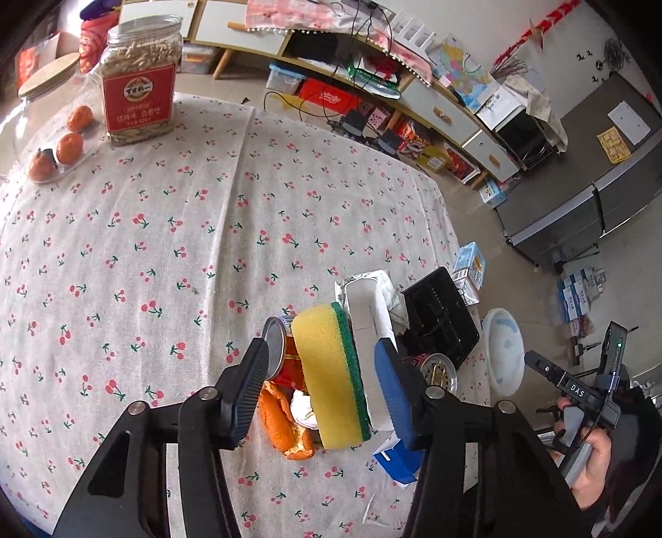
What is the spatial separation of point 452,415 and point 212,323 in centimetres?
17.7

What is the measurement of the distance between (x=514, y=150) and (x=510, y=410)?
62.33 inches

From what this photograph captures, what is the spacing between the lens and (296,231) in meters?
0.259

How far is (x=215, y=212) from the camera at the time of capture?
0.220m

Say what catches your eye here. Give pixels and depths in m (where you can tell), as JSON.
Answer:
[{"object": "red can", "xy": [277, 348]}, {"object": "glass jar", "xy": [37, 120]}, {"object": "yellow-green sponge", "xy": [331, 373], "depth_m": 0.126}, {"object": "crumpled tissue", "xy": [304, 410]}, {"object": "white carton", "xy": [368, 327], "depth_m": 0.142}, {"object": "cherry-print tablecloth", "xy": [166, 248], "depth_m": 0.188}]

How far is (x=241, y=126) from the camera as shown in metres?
0.275

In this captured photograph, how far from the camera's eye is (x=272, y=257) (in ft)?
0.773

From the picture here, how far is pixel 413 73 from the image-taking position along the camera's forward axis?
0.737 m

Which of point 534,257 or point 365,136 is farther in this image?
point 534,257

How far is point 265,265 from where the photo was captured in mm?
230

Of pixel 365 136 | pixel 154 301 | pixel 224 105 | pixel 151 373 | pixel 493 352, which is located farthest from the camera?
pixel 365 136

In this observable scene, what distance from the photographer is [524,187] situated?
121.8 centimetres

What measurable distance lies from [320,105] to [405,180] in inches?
32.90

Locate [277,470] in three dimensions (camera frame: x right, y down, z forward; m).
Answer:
(-0.037, 0.155, 0.162)

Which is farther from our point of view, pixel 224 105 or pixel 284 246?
pixel 224 105

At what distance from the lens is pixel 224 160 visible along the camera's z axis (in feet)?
0.806

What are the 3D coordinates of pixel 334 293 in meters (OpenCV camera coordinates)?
(0.011, 0.014, 0.252)

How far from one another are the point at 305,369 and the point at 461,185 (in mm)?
1623
